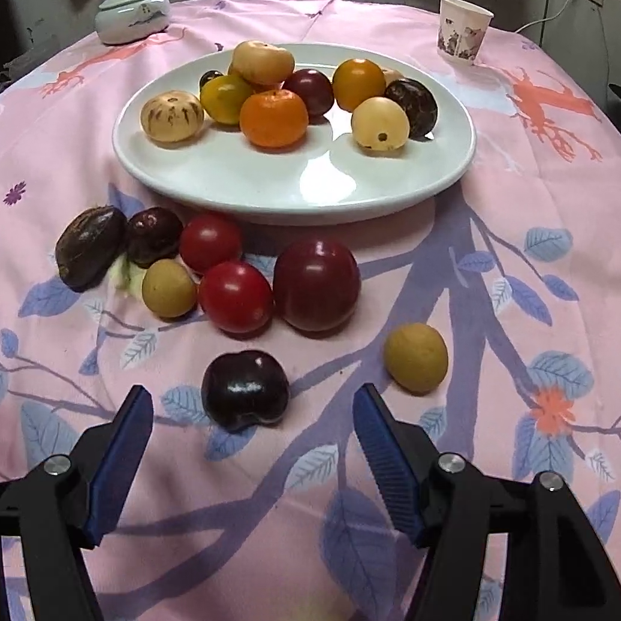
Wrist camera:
Moving the white ceramic jar over to the pink cloth near (248,553) requires a horizontal shift in the frame to the right.
The side of the image the paper cup must move toward to reach the small dark plum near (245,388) is the left.
The way the white ceramic jar must go, vertically in the frame, to land at the small dark plum is down.
